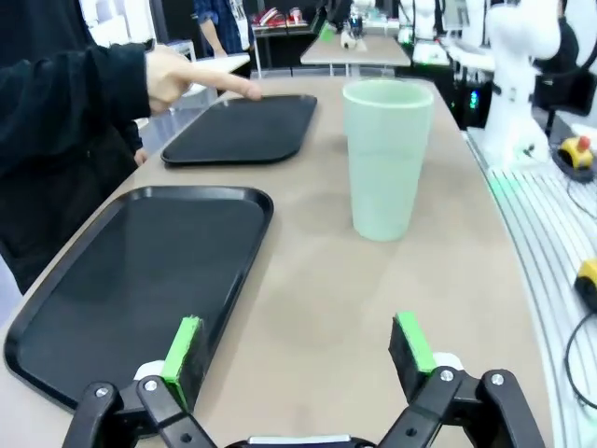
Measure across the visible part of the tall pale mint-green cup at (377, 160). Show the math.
Actual span: about 7.4 cm
Edges: (349, 160), (423, 160)
Span in the image = 423 - 349 = 74 px
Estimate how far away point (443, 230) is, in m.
0.382
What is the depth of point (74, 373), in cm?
25.4
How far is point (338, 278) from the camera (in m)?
0.338
